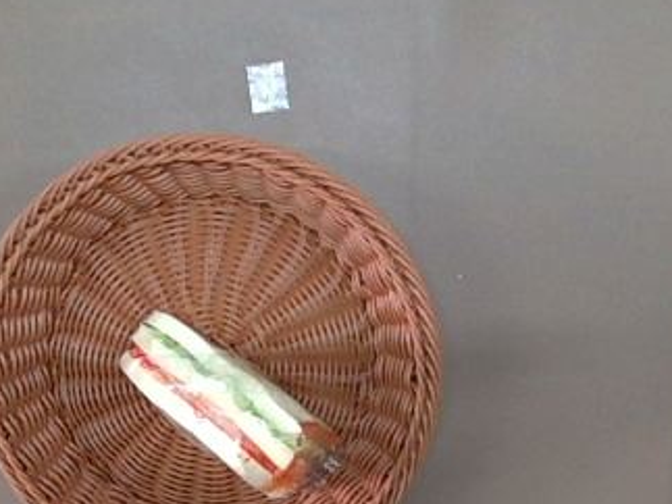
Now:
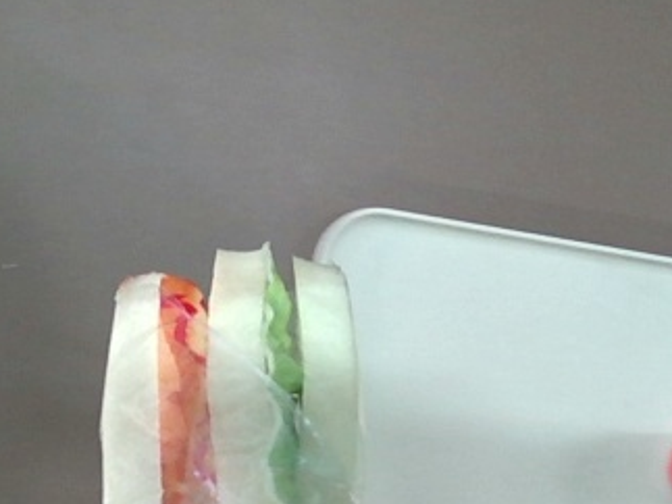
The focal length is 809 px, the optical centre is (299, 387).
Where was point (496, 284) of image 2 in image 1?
out of view
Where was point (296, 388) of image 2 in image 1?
out of view
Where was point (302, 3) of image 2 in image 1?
out of view
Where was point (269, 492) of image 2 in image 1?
out of view
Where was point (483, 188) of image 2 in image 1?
out of view
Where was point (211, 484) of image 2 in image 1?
out of view
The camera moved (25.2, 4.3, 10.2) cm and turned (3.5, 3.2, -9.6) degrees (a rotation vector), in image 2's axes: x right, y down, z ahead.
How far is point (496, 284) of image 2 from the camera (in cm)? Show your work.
Match in image 1: out of view, so can't triangulate
Estimated depth ≈ 46.5 cm
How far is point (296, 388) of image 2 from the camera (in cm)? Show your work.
Match in image 1: out of view, so can't triangulate
Estimated depth ≈ 12.9 cm
